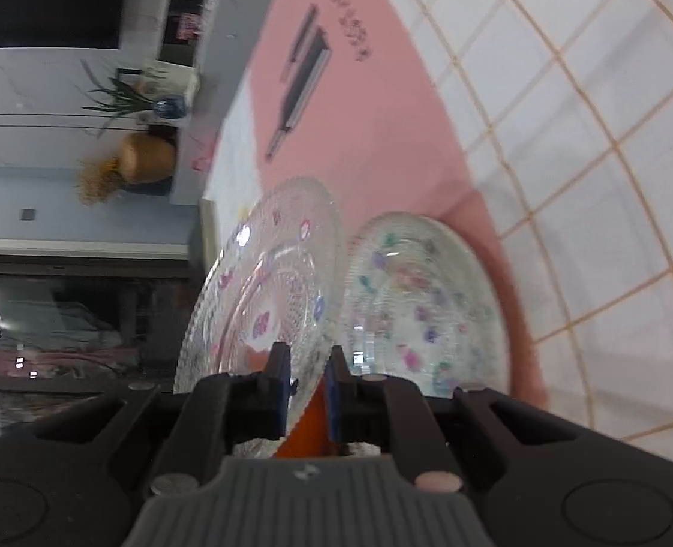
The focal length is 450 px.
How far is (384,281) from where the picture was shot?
0.248m

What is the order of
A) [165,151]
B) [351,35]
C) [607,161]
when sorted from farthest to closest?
[165,151] → [351,35] → [607,161]

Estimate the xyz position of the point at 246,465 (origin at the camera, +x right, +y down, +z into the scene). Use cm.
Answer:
(-1.3, 2.8, 6.0)

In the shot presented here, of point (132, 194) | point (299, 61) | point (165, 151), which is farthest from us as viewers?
point (132, 194)

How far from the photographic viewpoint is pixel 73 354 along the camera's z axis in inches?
104.45

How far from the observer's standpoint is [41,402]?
7.997 feet

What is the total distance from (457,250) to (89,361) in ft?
10.169

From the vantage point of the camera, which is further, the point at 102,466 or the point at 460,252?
the point at 460,252

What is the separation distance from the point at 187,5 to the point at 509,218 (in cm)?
202.3

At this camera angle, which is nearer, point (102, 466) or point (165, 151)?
point (102, 466)

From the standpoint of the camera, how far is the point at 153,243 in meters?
2.697

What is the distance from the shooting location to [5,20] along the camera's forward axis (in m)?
1.309

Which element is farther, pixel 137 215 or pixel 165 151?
pixel 137 215

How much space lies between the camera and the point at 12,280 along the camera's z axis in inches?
93.49

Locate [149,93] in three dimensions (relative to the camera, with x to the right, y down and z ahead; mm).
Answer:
(-943, -907, 2010)

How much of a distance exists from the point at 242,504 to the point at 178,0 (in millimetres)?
2105

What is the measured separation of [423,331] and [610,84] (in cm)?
14.3

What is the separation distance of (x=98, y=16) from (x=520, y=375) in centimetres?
203.8

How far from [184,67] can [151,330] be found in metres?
1.791

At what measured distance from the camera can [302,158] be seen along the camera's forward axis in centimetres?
38.7

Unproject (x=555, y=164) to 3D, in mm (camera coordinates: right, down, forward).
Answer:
(85, -40, 155)

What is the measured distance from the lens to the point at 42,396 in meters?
2.322

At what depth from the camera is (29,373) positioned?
8.044 feet
